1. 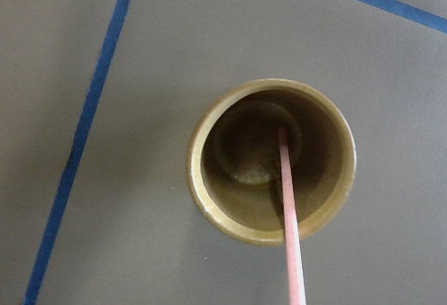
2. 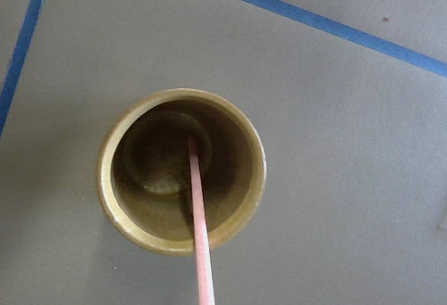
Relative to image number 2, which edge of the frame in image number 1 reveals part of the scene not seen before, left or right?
left

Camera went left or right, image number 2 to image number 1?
left

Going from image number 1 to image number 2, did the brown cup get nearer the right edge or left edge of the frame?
left edge

